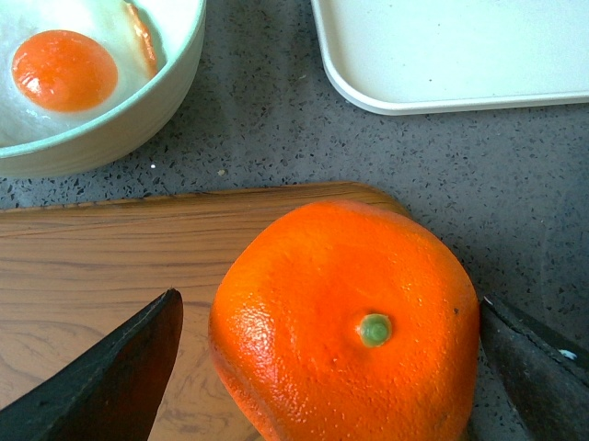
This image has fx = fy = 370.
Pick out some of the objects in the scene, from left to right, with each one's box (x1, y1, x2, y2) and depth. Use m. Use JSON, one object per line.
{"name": "fried egg", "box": [0, 0, 157, 147], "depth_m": 0.146}
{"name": "brown wooden cutting board", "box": [0, 182, 406, 441], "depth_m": 0.138}
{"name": "light green bowl", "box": [0, 0, 206, 177], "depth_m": 0.116}
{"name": "white tray", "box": [311, 0, 589, 115], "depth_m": 0.198}

